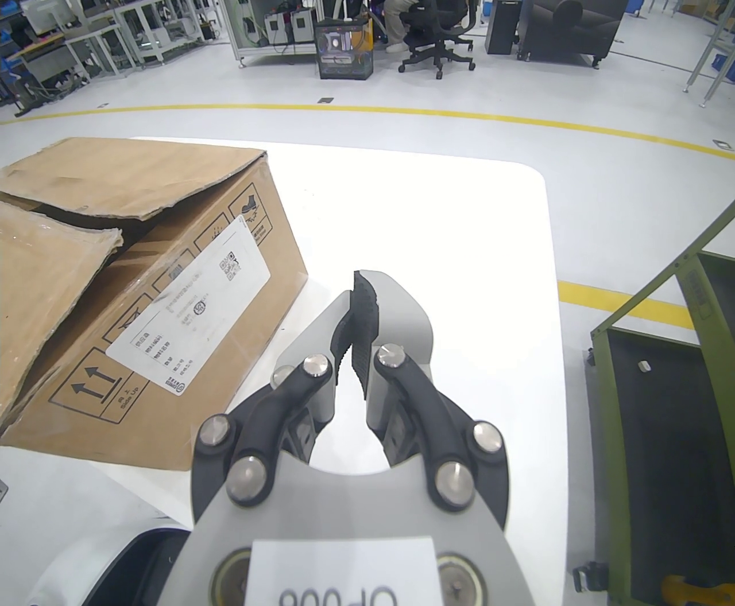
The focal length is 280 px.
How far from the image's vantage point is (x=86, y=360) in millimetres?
141

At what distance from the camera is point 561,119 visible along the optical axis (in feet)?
5.84

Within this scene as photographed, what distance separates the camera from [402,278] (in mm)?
342

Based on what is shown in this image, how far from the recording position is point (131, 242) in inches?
7.03

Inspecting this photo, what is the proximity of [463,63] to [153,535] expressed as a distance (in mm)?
3616

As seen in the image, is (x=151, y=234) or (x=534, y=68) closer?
(x=151, y=234)

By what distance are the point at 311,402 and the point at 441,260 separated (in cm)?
30.6

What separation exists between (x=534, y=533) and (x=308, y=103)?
2.72 metres

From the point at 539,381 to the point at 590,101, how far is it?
2802mm

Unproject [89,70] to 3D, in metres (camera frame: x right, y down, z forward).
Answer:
(-3.975, -3.332, 3.670)

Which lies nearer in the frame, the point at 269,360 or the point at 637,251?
the point at 269,360

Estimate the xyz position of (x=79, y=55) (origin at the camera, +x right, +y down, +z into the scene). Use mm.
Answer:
(-3886, -3340, 3382)

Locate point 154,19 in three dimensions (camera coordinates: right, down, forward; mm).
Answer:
(-2779, -3768, 3400)

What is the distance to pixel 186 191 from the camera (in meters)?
0.18

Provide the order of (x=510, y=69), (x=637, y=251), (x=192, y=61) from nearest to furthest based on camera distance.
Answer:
1. (x=637, y=251)
2. (x=510, y=69)
3. (x=192, y=61)

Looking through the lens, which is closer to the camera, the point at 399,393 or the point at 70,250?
the point at 399,393

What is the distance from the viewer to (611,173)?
1.41m

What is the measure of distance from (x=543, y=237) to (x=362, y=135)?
1769mm

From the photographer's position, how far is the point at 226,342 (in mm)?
238

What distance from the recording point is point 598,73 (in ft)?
7.40

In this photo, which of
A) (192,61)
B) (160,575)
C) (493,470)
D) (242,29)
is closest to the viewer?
(493,470)

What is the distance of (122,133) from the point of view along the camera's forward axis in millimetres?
2251

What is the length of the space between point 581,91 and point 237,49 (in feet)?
11.18
